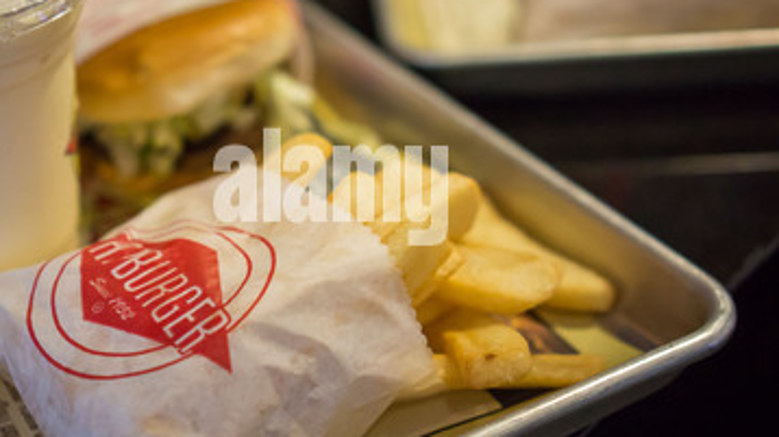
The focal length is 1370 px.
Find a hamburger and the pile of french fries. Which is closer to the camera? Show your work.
Hamburger: at (186, 79), depth ~ 53.4 cm
Pile of french fries: at (468, 277), depth ~ 42.8 cm
Compare the depths: 42.8 < 53.4
Answer: pile of french fries
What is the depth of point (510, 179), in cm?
51.0
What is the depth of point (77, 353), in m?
0.392
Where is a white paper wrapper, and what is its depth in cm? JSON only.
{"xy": [183, 388], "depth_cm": 38.2}
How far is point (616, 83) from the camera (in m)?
0.603
